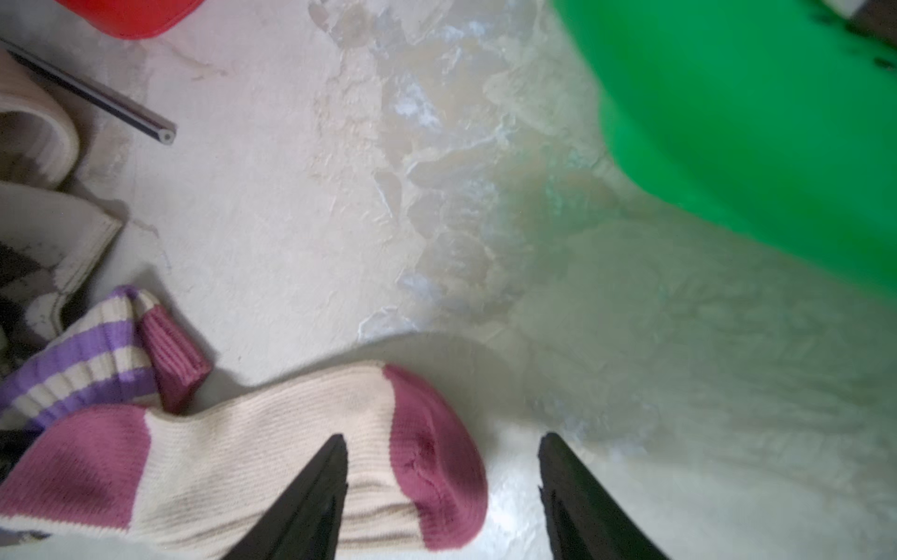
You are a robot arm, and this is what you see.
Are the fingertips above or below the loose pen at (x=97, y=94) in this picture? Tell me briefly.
In the picture, the fingertips are below the loose pen at (x=97, y=94).
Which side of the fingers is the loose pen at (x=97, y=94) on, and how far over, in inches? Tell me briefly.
About 7.0 in left.
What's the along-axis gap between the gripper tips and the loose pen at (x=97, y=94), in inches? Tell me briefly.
Around 4.6 in forward.
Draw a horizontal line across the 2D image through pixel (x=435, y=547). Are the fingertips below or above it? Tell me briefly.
The fingertips appear above pixel (x=435, y=547) in the 2D image.
